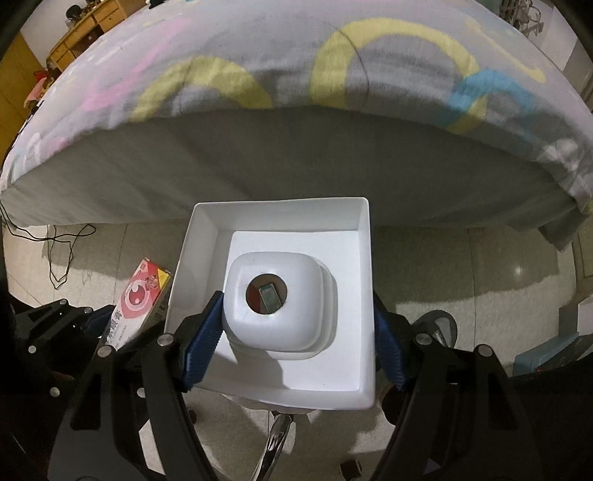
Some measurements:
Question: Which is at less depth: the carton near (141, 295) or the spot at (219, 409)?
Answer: the carton near (141, 295)

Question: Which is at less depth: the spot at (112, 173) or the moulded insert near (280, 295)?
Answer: the moulded insert near (280, 295)

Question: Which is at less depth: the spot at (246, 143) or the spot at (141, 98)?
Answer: the spot at (141, 98)

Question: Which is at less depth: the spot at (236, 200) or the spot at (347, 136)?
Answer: the spot at (347, 136)

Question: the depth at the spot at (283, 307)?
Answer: approx. 96 mm

